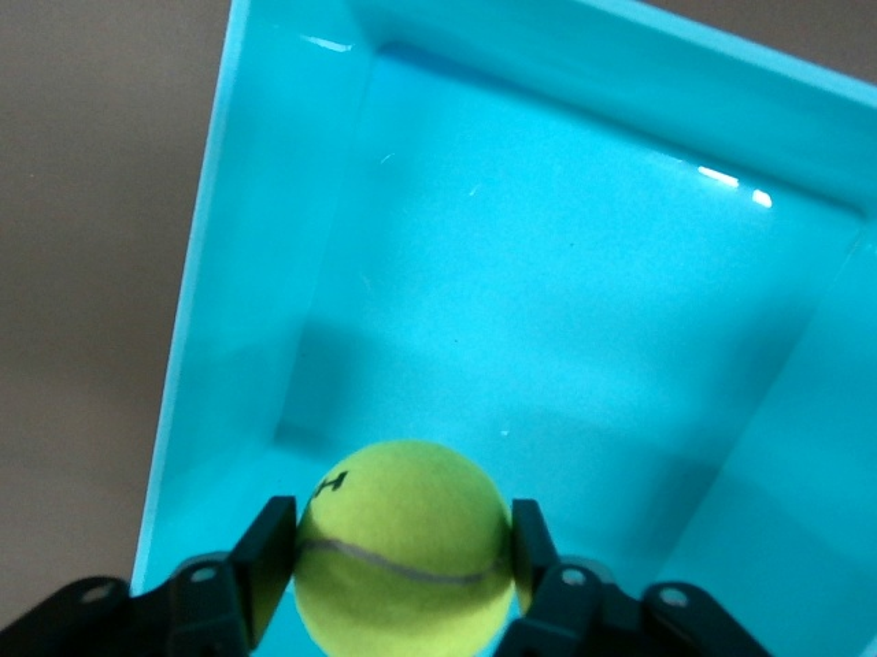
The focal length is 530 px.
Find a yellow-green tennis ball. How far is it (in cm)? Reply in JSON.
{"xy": [403, 564], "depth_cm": 11.6}
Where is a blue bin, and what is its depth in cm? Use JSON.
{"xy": [550, 238], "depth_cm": 23.4}
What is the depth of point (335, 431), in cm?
27.1
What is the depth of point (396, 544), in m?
0.118
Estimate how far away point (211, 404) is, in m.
0.193
